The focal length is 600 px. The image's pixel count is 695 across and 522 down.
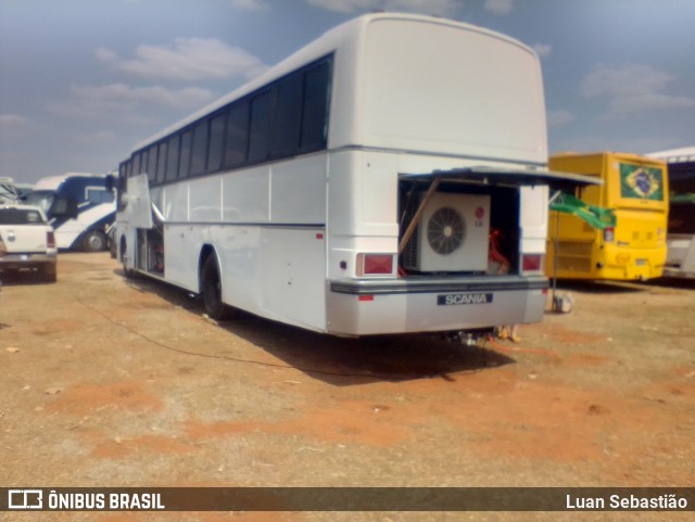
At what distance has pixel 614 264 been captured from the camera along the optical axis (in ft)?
43.0

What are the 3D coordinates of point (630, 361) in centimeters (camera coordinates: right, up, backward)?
(348, -124, -732)

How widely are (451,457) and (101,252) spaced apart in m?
24.0

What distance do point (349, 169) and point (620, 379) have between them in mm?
3800

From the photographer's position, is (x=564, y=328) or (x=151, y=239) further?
(x=151, y=239)

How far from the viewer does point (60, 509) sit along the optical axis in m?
3.60

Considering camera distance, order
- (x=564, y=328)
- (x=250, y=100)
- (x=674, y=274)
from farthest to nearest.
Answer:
(x=674, y=274)
(x=564, y=328)
(x=250, y=100)

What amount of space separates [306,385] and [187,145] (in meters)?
5.86

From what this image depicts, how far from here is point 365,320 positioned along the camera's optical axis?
18.6 feet

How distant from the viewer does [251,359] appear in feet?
23.4

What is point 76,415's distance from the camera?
203 inches

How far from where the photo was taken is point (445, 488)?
3.88 metres

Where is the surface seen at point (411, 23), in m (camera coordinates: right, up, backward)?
(0.63, 2.36, -5.91)

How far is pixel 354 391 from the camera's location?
5980 mm

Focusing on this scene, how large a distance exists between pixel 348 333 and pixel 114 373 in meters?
2.63

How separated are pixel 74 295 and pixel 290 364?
23.9 feet

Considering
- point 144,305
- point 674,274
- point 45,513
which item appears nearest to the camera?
point 45,513

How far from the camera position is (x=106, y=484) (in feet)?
12.8

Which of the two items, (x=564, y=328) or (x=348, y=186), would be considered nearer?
(x=348, y=186)

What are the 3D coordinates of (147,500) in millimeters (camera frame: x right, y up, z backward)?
(-1247, -1493, -3707)

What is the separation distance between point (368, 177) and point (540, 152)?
7.87 feet

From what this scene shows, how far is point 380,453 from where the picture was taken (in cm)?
445

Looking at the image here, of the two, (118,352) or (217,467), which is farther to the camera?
(118,352)
